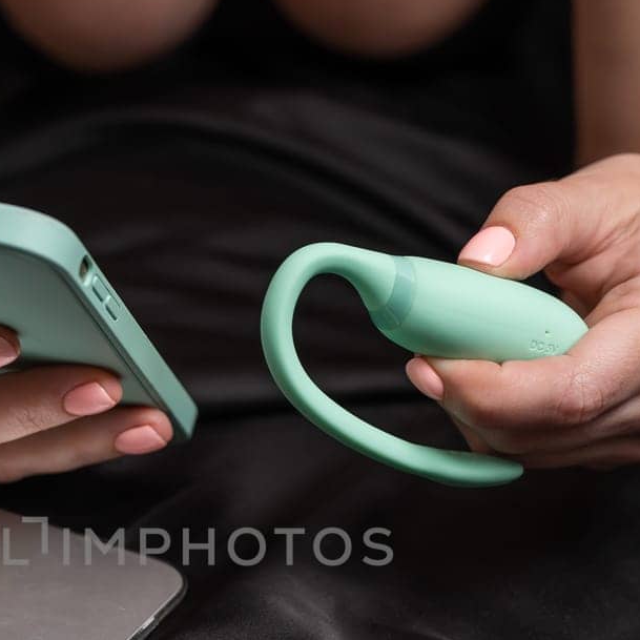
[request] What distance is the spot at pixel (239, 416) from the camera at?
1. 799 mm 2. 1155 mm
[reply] 1. 799 mm
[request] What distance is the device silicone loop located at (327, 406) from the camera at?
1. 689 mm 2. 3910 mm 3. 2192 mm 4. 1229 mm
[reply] 1. 689 mm
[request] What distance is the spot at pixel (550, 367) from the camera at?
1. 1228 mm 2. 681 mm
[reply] 2. 681 mm
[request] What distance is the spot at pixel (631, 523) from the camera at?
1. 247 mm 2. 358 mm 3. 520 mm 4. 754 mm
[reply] 4. 754 mm
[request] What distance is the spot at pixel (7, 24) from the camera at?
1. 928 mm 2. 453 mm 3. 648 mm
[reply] 1. 928 mm
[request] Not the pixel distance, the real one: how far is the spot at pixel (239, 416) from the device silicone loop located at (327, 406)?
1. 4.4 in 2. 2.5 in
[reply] 1. 4.4 in
